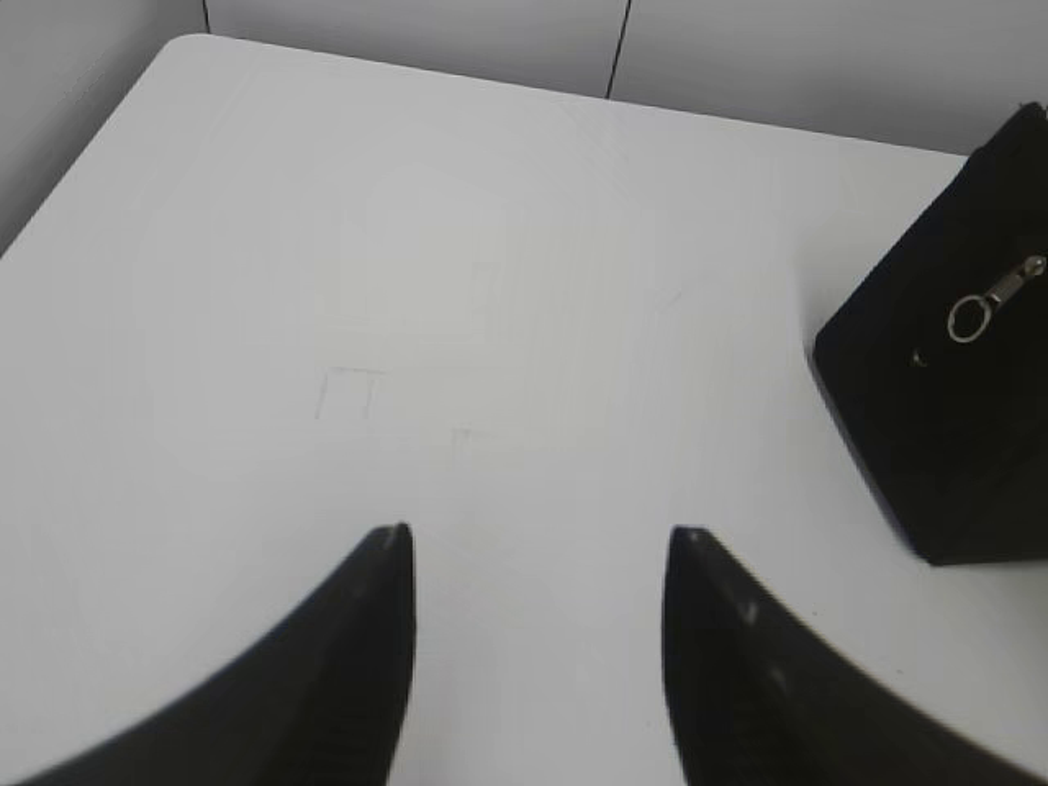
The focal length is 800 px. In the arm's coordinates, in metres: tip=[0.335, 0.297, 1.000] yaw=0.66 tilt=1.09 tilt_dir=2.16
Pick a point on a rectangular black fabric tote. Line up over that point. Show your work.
Rectangular black fabric tote: pixel (934, 385)
Going straight down, the gripper lands: below the image
Error right in the image ≈ 0.204 m
Error up in the image ≈ 0.189 m
Image right, in the arm's axes = (cos(yaw), sin(yaw)) = (cos(0.66), sin(0.66)) = (0.790, 0.613)
Image up, in the arm's axes = (-sin(yaw), cos(yaw)) = (-0.613, 0.790)
Move = error right × image right + error up × image up = 0.204 × (0.790, 0.613) + 0.189 × (-0.613, 0.790) = (0.045, 0.274) m
Target = tip + move = (0.335, 0.297) + (0.045, 0.274) = (0.380, 0.571) m
Distance to move = √(0.045² + 0.274²) = 0.278 m
Lined up to begin with (within 0.02 m)? 0.278 ≥ 0.02, so no
